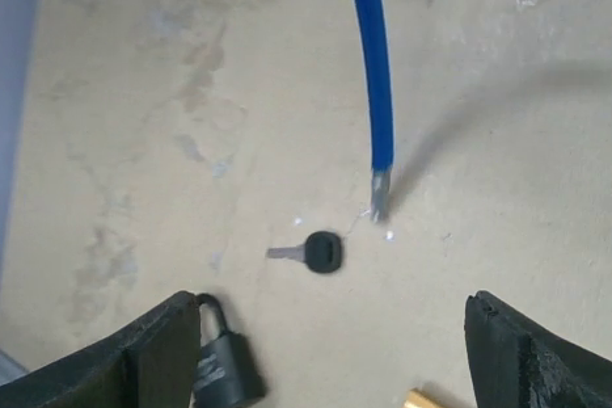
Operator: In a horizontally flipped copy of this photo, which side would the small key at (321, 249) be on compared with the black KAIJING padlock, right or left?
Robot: left
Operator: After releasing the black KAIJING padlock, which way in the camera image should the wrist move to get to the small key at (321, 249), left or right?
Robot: right
